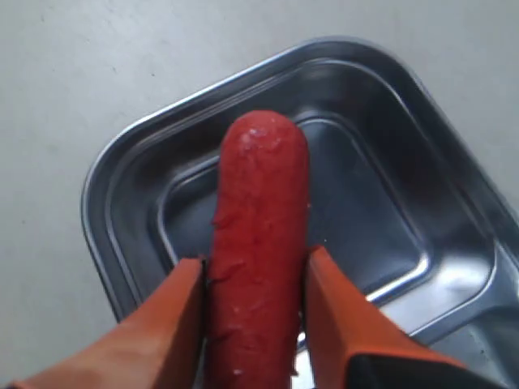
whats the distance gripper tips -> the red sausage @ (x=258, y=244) approximately 24 millimetres
